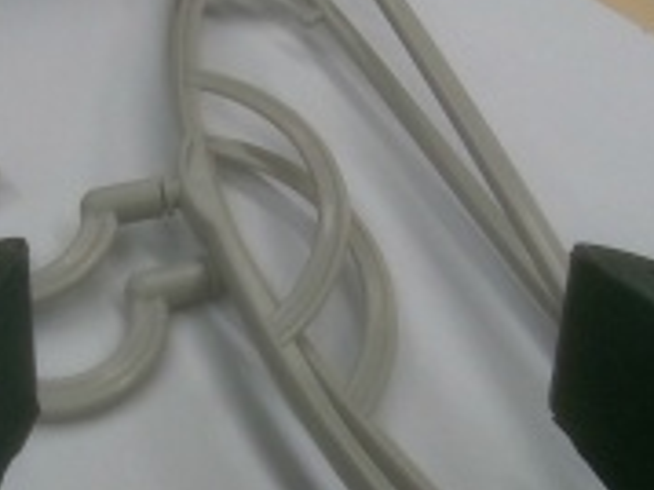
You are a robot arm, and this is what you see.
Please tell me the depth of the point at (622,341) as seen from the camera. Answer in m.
0.093

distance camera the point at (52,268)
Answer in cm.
22.0

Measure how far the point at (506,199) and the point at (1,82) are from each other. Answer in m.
0.193

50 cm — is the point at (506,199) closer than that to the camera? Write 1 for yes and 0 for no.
1

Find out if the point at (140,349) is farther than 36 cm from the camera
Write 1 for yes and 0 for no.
0

